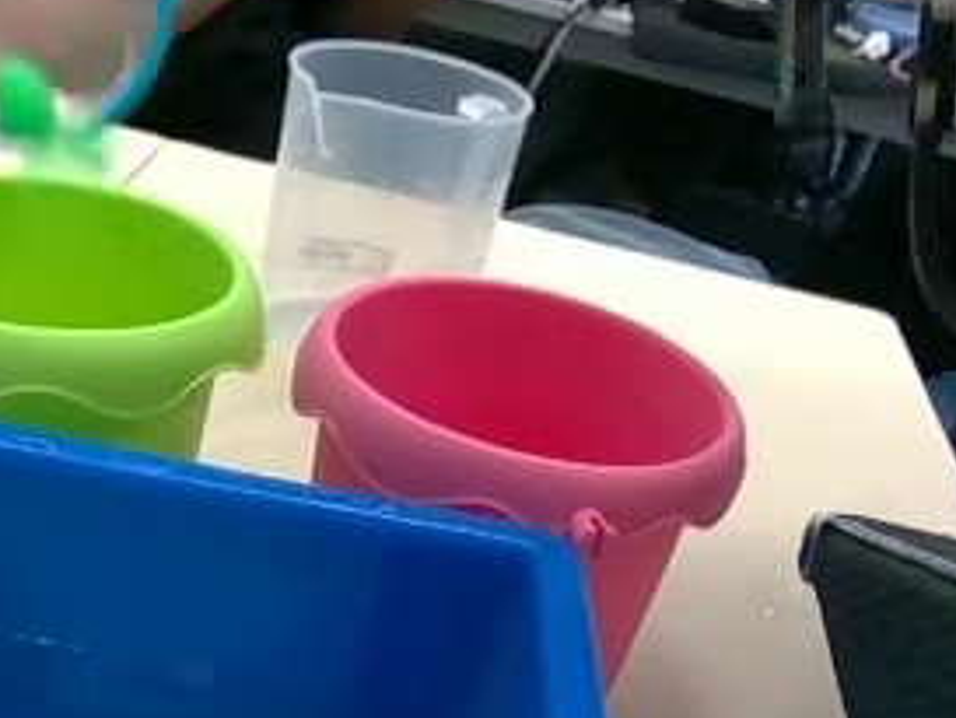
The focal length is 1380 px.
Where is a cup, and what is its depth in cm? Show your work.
Location: (393, 169)
Opposite edges: (270, 192), (492, 224)
Span in pixels = √((492 - 270)² + (224 - 192)²) = 224 px
True span ≈ 9.4 cm
Depth = focal length · true span / span in pixels = 1380 · 9.4 / 224 = 57.9 cm
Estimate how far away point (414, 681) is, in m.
0.318
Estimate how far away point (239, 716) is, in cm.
32.5
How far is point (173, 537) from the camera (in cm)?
31.2
